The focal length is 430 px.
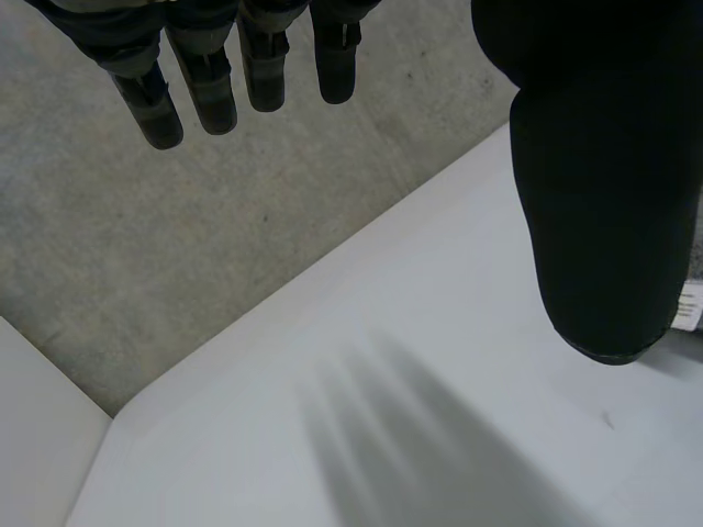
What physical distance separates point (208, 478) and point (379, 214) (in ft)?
1.477

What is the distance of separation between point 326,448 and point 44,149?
525 millimetres

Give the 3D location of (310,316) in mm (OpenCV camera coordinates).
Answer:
(-52, 61, 530)

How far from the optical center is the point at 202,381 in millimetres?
553

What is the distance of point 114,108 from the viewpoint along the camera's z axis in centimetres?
56.3

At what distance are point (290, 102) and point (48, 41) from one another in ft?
0.995

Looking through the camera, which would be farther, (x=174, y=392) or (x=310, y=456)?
(x=174, y=392)

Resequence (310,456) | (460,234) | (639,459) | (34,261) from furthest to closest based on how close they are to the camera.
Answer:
(34,261) > (460,234) > (310,456) > (639,459)

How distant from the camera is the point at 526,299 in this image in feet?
1.111

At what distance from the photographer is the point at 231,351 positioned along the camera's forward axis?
58.1 cm

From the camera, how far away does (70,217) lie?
57.5 centimetres

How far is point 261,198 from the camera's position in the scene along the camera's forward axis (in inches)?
25.21

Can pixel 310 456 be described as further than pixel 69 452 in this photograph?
No

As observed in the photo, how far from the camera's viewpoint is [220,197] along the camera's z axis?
2.045ft

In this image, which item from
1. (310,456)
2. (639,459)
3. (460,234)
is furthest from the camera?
(460,234)

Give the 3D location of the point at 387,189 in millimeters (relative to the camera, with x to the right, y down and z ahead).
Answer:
(56, -125, 694)

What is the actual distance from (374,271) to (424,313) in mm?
143

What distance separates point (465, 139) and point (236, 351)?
19.32 inches

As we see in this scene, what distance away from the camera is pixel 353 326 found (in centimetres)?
45.2

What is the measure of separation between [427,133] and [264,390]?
1.551 ft

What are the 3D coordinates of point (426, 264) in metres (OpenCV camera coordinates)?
(0.081, -0.003, 0.472)

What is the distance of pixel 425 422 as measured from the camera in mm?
294
